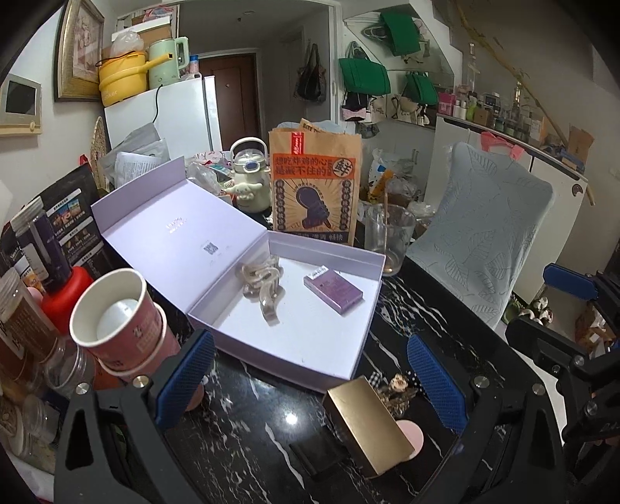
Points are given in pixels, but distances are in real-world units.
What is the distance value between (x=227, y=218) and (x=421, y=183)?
83.25 inches

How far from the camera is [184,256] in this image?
1.087 feet

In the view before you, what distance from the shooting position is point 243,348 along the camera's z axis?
0.266m

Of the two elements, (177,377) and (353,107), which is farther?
(353,107)

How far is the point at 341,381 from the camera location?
223 millimetres

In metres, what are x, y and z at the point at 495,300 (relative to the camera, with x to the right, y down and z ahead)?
(0.652, 0.133, 0.636)

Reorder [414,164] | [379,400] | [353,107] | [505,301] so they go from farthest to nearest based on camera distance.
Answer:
[414,164], [353,107], [505,301], [379,400]

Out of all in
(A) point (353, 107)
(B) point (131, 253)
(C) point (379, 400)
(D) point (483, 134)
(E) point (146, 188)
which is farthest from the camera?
(A) point (353, 107)

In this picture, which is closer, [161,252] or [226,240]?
[161,252]

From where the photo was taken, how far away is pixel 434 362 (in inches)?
3.14

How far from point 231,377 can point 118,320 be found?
17.0cm

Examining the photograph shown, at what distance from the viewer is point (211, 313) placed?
0.331m

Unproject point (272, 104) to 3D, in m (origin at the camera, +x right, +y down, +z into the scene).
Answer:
(-0.520, -2.262, 2.850)

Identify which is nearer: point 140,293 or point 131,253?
point 140,293

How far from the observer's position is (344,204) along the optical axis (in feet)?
1.345

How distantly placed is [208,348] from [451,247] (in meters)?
0.894

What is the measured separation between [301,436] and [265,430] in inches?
1.66

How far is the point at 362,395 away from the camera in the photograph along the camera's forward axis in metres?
0.200

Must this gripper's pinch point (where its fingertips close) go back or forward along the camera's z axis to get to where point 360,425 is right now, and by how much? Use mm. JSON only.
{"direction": "forward", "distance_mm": 44}

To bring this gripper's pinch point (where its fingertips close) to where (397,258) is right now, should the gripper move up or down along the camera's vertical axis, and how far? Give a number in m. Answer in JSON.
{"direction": "up", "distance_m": 0.042}

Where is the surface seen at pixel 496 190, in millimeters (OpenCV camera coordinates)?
(674, -257, 628)

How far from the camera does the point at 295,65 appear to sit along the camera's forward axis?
6.694 feet

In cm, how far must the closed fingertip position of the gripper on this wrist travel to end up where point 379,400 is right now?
13.7

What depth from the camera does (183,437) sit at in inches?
7.85

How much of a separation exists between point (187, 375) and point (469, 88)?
215.9cm

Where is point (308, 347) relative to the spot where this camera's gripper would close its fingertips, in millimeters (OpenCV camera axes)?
(-1, 81, 178)

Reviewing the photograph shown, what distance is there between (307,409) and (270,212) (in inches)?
19.34
